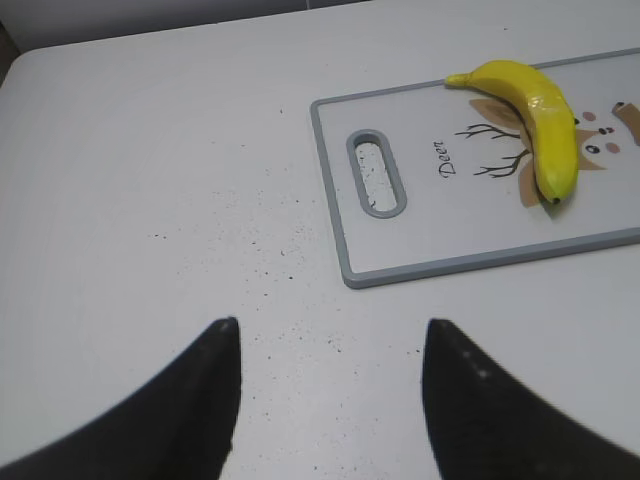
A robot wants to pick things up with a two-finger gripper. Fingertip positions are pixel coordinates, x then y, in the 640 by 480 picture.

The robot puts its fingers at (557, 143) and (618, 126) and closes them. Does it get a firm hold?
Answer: No

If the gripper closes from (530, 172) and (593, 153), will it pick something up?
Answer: No

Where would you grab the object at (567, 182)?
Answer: [[500, 137], [576, 111]]

